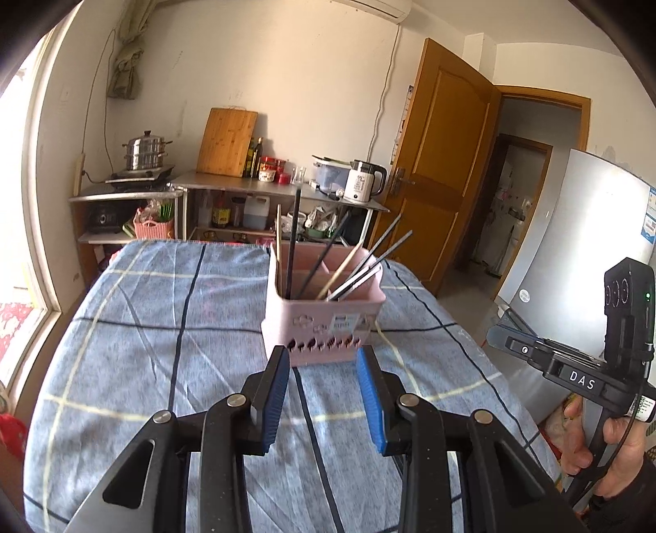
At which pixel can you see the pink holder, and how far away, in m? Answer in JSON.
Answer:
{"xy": [324, 324], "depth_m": 0.318}

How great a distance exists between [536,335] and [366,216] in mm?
1099

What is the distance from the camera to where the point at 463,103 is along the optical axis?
1165 millimetres

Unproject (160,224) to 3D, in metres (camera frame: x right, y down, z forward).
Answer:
(-0.840, -0.319, 1.058)

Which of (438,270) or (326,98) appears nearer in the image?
(326,98)

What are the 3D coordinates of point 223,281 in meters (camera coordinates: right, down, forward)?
(-0.196, -0.010, 0.460)

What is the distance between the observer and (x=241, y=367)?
30.8 centimetres

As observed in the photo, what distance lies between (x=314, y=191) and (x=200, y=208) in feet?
2.335

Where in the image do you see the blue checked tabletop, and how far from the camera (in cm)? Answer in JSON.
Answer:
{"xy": [135, 328], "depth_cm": 29.9}

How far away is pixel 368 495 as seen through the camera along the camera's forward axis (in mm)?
196

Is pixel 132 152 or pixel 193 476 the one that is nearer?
pixel 193 476

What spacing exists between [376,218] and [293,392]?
4.619 ft

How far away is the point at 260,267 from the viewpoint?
1.753 ft

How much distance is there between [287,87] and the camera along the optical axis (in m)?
1.224

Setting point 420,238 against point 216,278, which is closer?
point 216,278

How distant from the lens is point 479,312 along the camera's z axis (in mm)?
2207

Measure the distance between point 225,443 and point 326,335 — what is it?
276 millimetres

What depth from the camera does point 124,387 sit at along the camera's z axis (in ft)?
0.717

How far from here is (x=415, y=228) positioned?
1.642 metres
